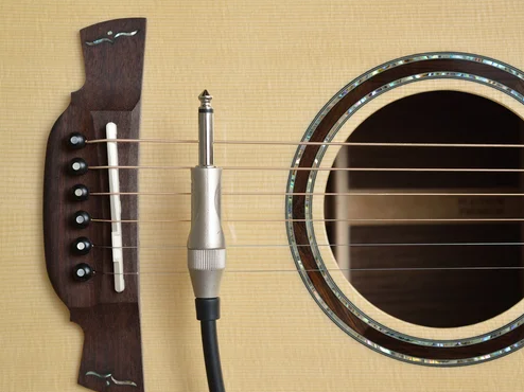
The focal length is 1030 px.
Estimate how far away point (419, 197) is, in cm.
49.7
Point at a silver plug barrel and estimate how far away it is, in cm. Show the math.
Pixel: (205, 214)
Opposite edges: (205, 297), (207, 91)
Size in pixels = √((207 − 205)² + (297 − 91)²) = 206 px
Real size ≈ 7.4 cm
Depth = focal length × real size / size in pixels = 1030 × 7.4 / 206 = 37.0 cm
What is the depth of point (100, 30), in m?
0.389
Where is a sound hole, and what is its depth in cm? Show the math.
Pixel: (473, 223)
Opposite edges: (416, 322), (471, 95)
Size in pixels = √((471 − 416)² + (322 − 95)²) = 234 px
Real size ≈ 11.2 cm
Depth = focal length × real size / size in pixels = 1030 × 11.2 / 234 = 49.3 cm
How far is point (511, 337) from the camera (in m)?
0.399
